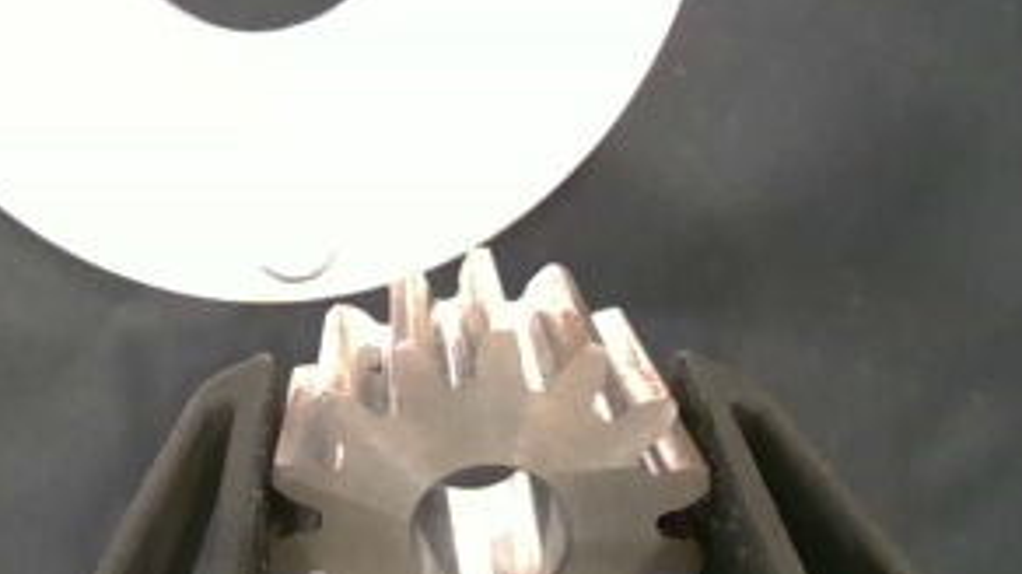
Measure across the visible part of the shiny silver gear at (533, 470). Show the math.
Actual size ≈ 3.9 cm
Edges: (293, 567), (677, 413)
Size in pixels = √((677 - 293)² + (567 - 413)²) = 414 px
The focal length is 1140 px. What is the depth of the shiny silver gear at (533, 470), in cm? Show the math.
Depth = focal length · actual size / size in pixels = 1140 · 3.9 / 414 = 10.7 cm
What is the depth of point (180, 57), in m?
0.187
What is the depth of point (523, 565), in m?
0.115
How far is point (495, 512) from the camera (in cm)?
12.1
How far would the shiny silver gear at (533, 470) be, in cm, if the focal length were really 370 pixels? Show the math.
Depth = focal length · actual size / size in pixels = 370 · 3.9 / 414 = 3.5 cm
